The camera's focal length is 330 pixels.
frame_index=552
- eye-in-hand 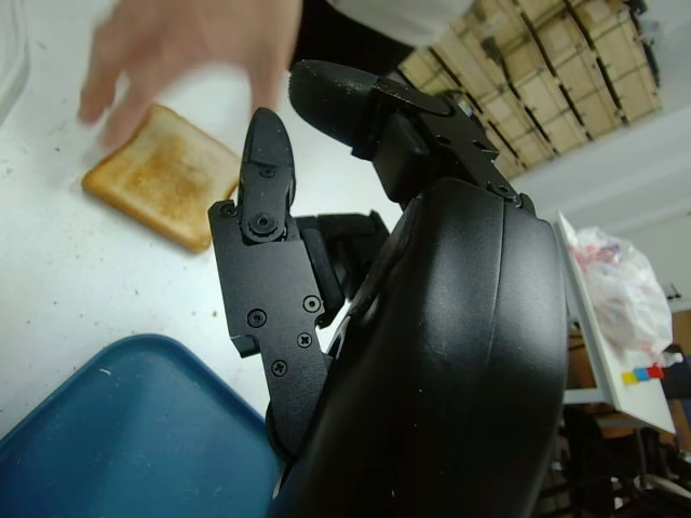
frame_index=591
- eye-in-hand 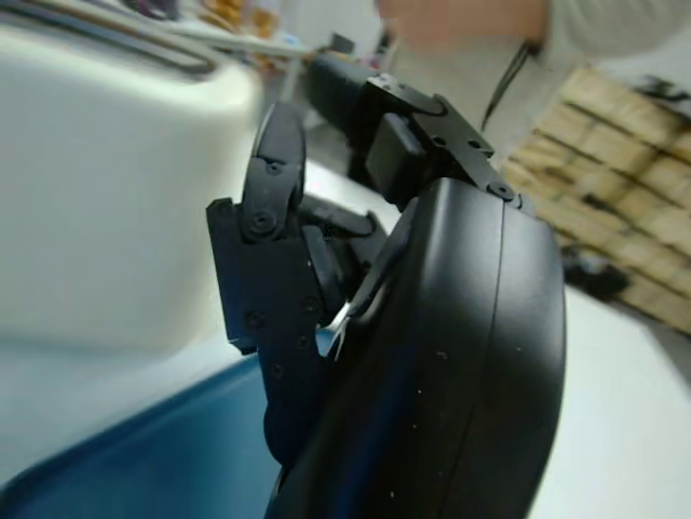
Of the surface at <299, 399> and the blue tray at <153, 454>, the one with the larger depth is the blue tray at <153, 454>.
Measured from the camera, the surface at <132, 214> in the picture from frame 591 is 13.6 cm away.
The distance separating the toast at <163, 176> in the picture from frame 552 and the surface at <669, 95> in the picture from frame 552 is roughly 381.3 cm.
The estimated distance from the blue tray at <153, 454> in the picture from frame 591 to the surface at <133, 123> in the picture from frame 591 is 15.7 cm.
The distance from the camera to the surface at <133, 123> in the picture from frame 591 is 11.5 cm.
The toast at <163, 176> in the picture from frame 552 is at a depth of 25.5 cm.
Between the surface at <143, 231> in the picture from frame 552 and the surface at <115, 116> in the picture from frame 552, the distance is 7.9 cm.
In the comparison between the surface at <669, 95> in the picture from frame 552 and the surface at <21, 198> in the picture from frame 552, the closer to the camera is the surface at <21, 198> in the picture from frame 552.
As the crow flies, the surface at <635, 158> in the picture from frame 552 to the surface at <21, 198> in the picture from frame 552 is 401.1 cm.
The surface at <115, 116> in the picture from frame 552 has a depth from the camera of 21.9 cm.
